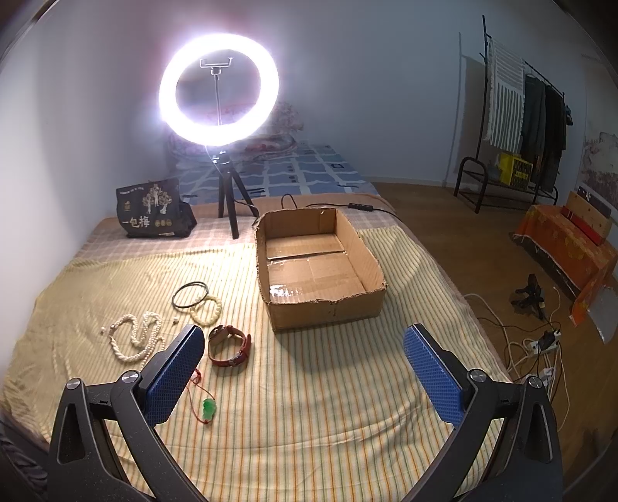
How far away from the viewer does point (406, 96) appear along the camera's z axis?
1.419 m

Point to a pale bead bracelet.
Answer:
(206, 310)

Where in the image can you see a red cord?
(208, 408)

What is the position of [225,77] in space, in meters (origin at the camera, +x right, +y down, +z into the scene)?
(-0.165, -0.375, 0.374)

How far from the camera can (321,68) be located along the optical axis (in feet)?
4.245

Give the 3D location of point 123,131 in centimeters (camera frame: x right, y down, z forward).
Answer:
(-75.7, -52.3, 67.4)

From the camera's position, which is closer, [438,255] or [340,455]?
[340,455]

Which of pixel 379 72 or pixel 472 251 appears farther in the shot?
pixel 379 72

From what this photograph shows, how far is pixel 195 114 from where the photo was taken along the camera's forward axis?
1.341ft

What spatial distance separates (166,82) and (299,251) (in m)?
0.474

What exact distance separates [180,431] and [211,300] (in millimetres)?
223

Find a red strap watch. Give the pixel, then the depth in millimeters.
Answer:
(229, 346), 303 millimeters

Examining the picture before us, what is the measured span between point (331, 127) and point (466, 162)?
3.926 ft

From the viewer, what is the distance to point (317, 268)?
429 millimetres

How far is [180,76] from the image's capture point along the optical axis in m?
0.341

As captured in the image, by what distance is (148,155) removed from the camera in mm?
920

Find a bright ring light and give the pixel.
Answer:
[218, 89]

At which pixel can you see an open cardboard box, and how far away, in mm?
(321, 270), 425 mm

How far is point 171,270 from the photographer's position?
434 mm

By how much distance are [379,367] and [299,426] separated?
0.126 m

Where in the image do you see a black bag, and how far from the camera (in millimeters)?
[152,211], 509 millimeters

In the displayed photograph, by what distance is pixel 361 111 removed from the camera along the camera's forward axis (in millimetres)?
1509

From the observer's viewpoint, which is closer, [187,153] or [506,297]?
[506,297]
